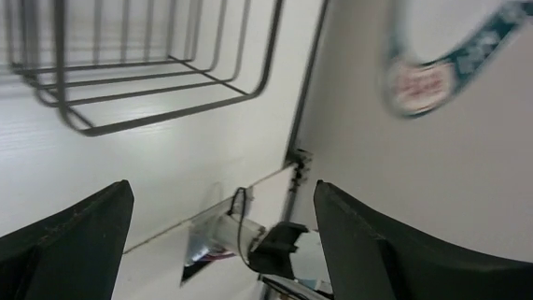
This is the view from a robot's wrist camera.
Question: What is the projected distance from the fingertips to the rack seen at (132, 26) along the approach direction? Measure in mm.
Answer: 234 millimetres.

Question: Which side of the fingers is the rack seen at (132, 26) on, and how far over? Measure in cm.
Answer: 9.5 centimetres left.

